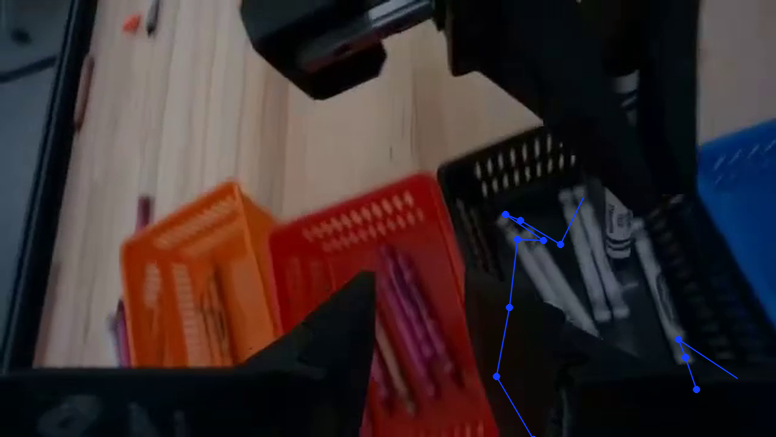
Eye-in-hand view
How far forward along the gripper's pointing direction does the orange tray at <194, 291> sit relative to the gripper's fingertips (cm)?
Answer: 18.0
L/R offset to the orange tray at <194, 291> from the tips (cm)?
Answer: left 16.9
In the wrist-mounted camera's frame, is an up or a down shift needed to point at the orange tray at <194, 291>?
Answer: down
